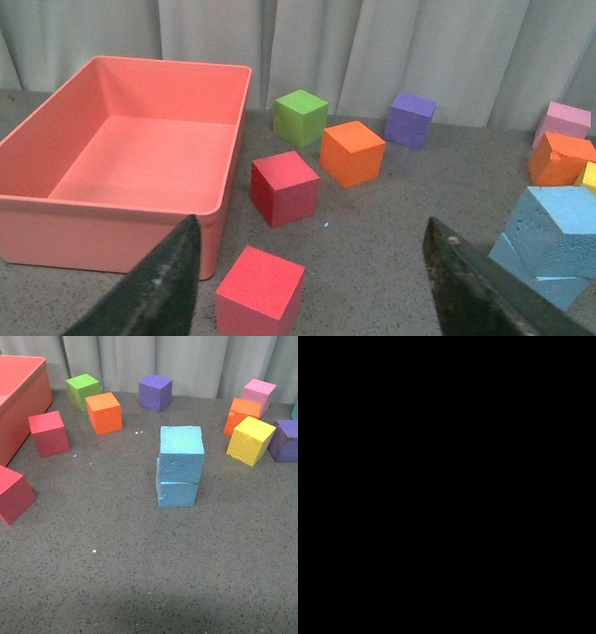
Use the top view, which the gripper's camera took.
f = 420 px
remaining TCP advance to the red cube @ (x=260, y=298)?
6.2 inches

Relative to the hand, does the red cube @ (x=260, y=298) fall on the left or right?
Left

